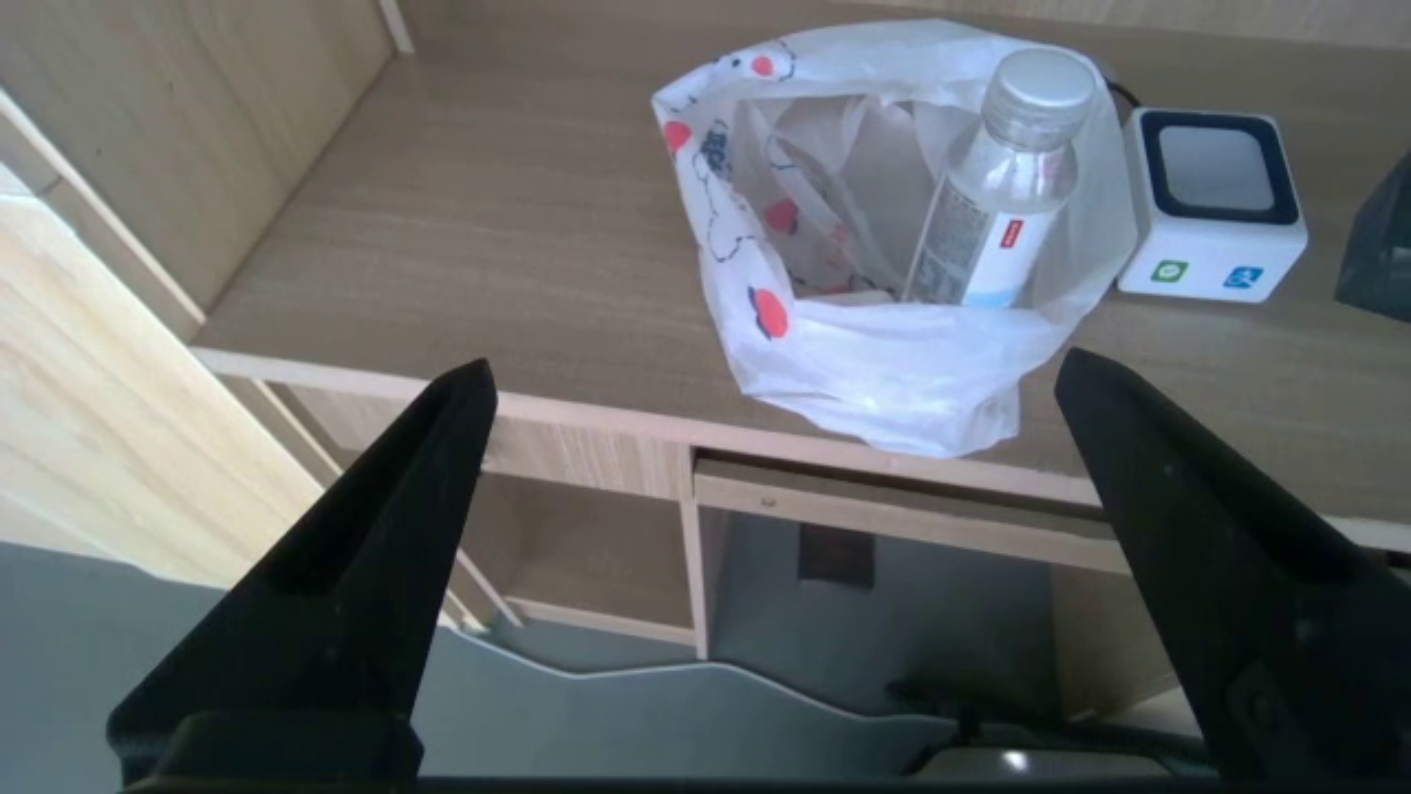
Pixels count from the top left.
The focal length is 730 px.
Next: overall length of the bottle. [inches]
4.5 inches

Could you tell me the width of the bottle (inches)?
2.1 inches

Let me check the distance from the bottle at pixel <1006, 184> to the bag at pixel <810, 124>. [inches]
10.7 inches

